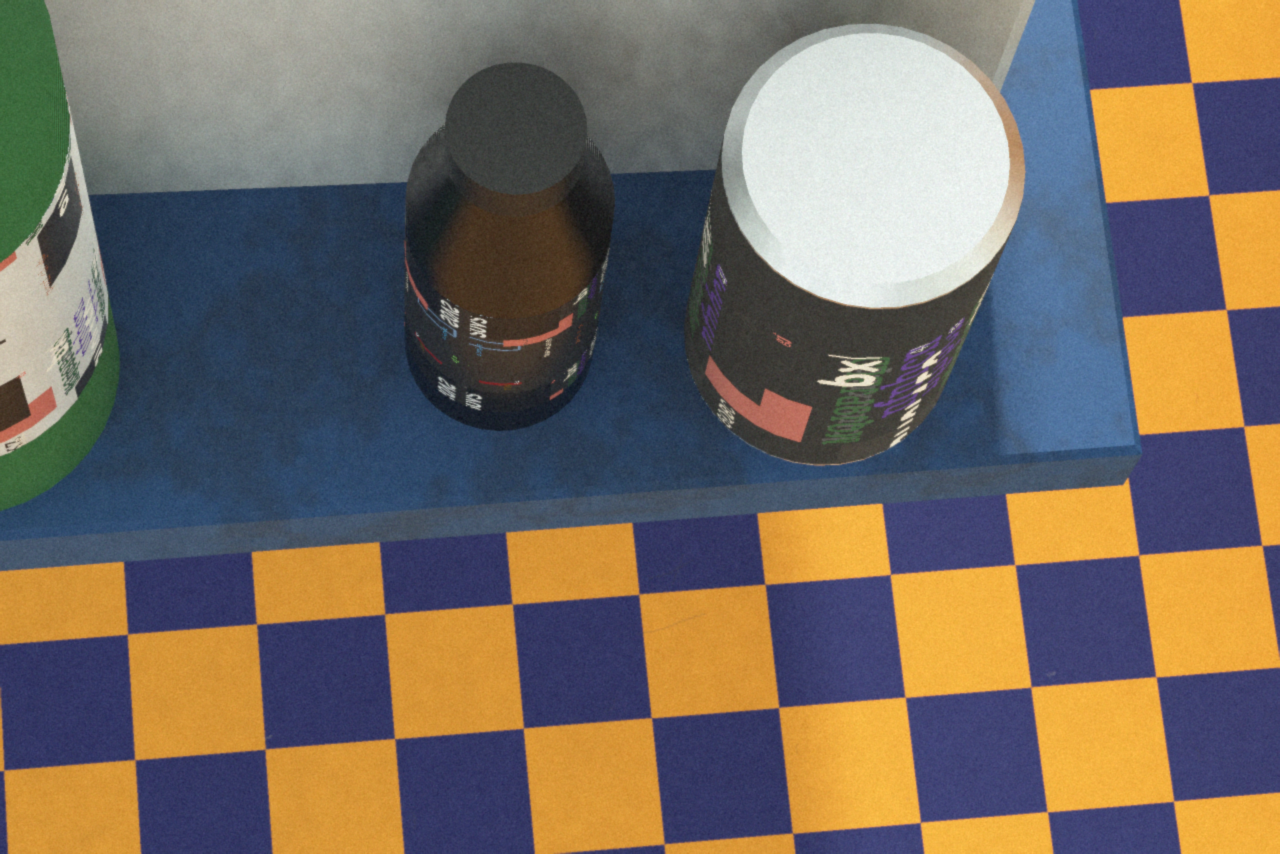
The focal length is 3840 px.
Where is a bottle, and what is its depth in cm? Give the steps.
Location: (506, 250)
Edges: (405, 245), (609, 247)
Span in the image = √((609 - 405)² + (247 - 245)²) = 204 px
True span ≈ 4.5 cm
Depth = focal length × true span / span in the image = 3840 × 4.5 / 204 = 84.7 cm
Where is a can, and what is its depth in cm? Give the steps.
Location: (849, 240)
Edges: (709, 203), (987, 287)
Span in the image = √((987 - 709)² + (287 - 203)²) = 290 px
True span ≈ 6.4 cm
Depth = focal length × true span / span in the image = 3840 × 6.4 / 290 = 84.7 cm
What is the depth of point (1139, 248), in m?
1.770
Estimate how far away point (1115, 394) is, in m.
0.942
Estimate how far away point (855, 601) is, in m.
1.710
